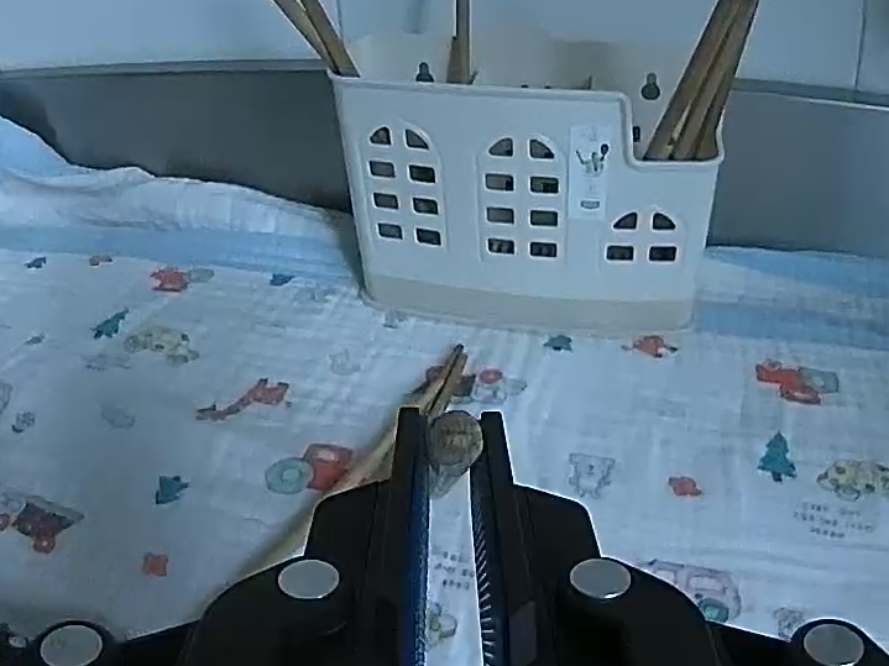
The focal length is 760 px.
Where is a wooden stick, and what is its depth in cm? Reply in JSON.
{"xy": [307, 1], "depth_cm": 34.3}
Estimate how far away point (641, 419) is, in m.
0.350
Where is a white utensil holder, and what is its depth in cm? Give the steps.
Pixel: (506, 202)
Endpoints: (348, 170), (713, 195)
Apparent span = √((713 − 348)² + (195 − 170)²) = 366 px
Physical span ≈ 18.6 cm
Depth = focal length × physical span ÷ apparent span = 760 × 18.6 ÷ 366 = 38.6 cm
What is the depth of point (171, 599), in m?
0.269
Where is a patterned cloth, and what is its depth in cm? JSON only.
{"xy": [102, 381], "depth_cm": 38.8}
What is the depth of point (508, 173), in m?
0.366
